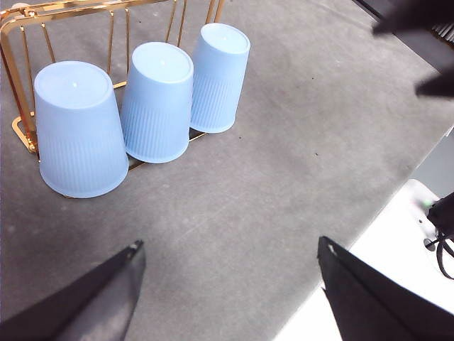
Operator: Do I correct left or right to get aligned with the cup located at (81, 143)?
Robot: Left.
Operator: The cup located at (81, 143) — how far ahead of the fingertips along the approach axis in inches?
Robot: 6 inches.
